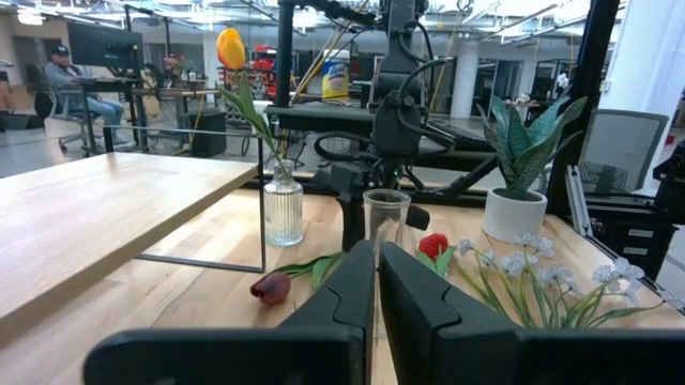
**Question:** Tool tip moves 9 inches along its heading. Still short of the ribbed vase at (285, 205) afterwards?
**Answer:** yes

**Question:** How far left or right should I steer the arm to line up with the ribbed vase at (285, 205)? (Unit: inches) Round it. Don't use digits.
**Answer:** left by four inches

